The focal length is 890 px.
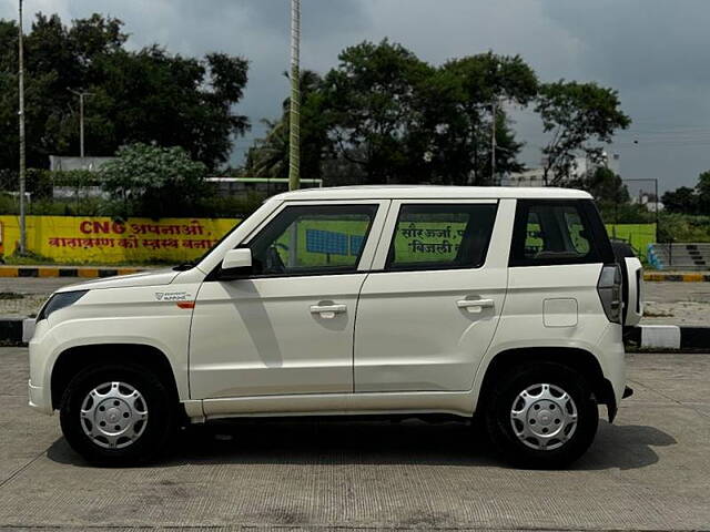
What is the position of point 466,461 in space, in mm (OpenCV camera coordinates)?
(753, 1322, 6031)

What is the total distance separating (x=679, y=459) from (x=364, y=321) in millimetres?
2445

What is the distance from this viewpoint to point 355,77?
185 feet

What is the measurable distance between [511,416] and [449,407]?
40 cm

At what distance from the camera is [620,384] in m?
5.79

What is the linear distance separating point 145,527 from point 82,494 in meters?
0.74

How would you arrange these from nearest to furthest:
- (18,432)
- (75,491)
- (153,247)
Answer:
(75,491)
(18,432)
(153,247)

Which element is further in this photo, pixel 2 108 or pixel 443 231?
pixel 2 108

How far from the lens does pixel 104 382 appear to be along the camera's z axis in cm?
574

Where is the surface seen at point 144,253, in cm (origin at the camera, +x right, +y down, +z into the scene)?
(-723, -44, 3072)

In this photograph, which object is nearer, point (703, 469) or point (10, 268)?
point (703, 469)

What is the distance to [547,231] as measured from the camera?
5.87 metres

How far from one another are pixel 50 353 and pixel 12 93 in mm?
56857

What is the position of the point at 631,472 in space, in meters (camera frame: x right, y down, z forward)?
(1.80, 1.35, 5.82)

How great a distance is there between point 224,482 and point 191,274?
1.32m

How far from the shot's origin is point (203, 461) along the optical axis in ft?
19.7

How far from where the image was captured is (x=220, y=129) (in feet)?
209

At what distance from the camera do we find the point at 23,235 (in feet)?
95.8

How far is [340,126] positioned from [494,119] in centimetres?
1032

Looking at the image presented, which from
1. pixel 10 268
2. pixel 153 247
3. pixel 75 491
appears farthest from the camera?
pixel 153 247

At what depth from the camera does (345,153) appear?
56.5m

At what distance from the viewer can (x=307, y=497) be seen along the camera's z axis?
521 centimetres

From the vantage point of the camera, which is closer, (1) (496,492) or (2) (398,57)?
(1) (496,492)
